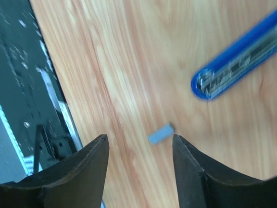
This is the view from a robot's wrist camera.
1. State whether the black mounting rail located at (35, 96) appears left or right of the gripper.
left
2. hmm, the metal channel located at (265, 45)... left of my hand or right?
right
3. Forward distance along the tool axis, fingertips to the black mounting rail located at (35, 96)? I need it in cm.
13.5 cm
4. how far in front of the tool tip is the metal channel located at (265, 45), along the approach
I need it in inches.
3.4 in
